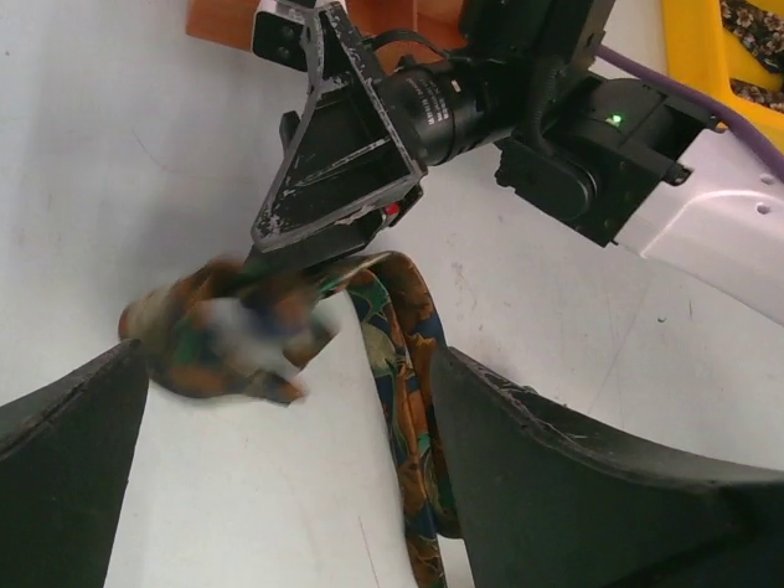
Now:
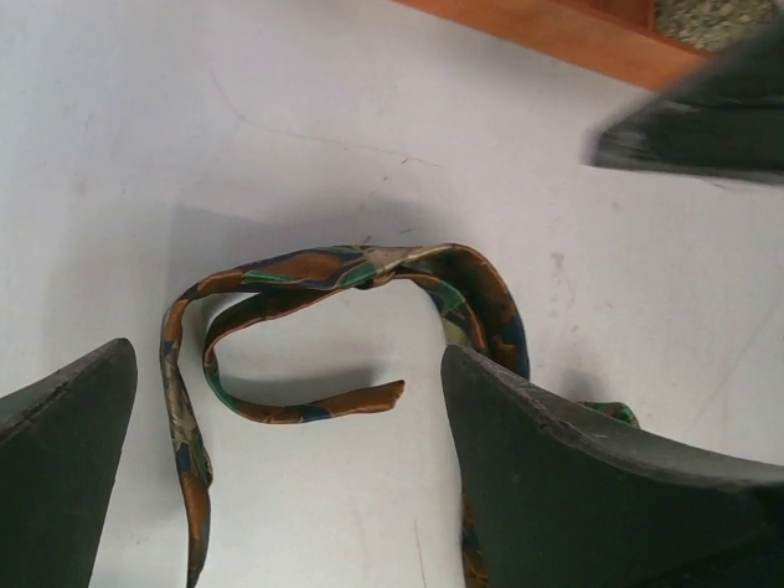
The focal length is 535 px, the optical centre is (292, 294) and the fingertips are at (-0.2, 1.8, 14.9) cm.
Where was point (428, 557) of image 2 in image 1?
[377, 554]
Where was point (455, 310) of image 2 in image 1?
[380, 312]
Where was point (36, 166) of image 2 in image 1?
out of view
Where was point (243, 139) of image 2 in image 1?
[167, 186]
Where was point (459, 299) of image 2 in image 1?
[386, 299]
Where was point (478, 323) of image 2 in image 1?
[398, 322]
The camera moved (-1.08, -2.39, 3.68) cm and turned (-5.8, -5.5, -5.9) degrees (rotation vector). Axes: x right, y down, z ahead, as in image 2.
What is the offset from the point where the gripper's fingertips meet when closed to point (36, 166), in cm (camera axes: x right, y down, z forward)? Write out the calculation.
In image 1: out of view, so can't triangulate
Estimated depth ≈ 29.9 cm
Right of the camera = (x − centre x) × depth / focal length = (36 − 292) × 29.9 / 535 = -14.3 cm
Down from the camera = (y − centre y) × depth / focal length = (166 − 294) × 29.9 / 535 = -7.2 cm
Offset = (right, down, depth) − fingertips = (-14.3, -7.2, 29.9) − (-0.2, 1.8, 14.9) = (-14.1, -9.0, 15.0) cm
Between the fingers? no
